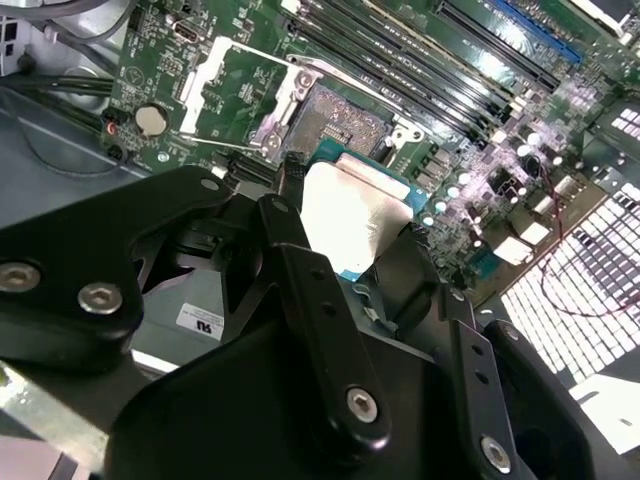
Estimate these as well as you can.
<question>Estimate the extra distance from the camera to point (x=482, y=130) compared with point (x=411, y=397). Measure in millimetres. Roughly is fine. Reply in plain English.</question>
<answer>Along the optical axis, point (x=482, y=130) is offset behind point (x=411, y=397) by 180 mm.</answer>
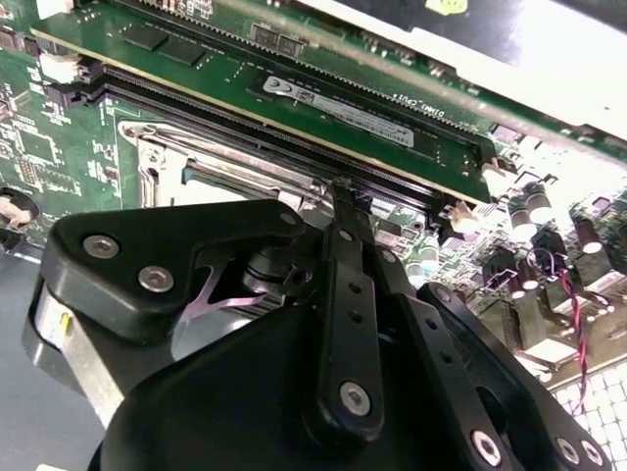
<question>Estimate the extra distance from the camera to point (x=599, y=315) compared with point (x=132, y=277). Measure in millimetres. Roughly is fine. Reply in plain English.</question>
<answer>Along the optical axis, point (x=599, y=315) is offset behind point (x=132, y=277) by 92 mm.</answer>
